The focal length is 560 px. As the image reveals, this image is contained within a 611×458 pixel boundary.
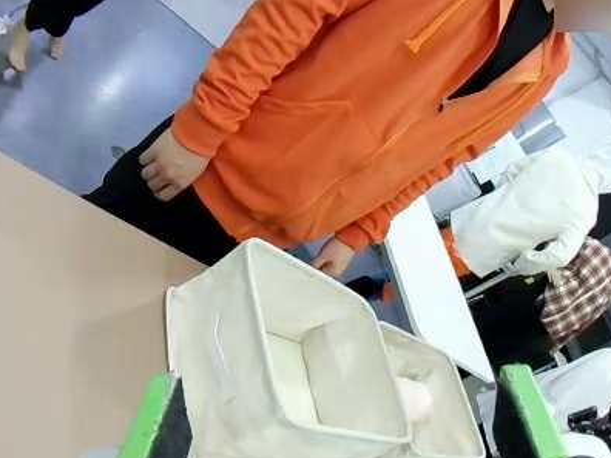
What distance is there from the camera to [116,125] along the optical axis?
210.9 cm

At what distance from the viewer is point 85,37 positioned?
86.73 inches

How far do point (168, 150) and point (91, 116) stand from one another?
1.465m

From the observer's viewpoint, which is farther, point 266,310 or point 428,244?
point 428,244

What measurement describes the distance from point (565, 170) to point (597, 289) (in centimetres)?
126.0

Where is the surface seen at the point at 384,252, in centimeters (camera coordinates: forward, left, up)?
(149.3, -21.4, -6.2)

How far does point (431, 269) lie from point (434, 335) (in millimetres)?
348

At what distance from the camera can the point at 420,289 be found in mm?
1506

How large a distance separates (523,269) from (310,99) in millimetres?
1791

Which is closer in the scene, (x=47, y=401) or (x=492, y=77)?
(x=47, y=401)

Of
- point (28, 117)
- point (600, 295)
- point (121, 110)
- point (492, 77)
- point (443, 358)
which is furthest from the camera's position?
point (600, 295)

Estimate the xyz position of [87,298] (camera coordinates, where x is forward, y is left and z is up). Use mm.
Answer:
(549, 228, -72)

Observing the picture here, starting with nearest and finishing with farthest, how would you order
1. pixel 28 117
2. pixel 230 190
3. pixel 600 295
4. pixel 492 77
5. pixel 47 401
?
pixel 47 401 < pixel 492 77 < pixel 230 190 < pixel 28 117 < pixel 600 295

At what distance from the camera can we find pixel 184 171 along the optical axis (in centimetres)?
72.9

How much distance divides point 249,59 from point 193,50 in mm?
2581

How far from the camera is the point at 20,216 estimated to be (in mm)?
524

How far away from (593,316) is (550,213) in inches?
53.25

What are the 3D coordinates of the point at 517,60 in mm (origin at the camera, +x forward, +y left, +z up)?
(744, -305, 244)

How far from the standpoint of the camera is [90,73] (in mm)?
2117

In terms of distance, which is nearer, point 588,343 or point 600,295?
point 600,295

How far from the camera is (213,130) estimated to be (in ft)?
2.320

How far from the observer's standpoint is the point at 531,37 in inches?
28.58

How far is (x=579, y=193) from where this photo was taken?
80.85 inches
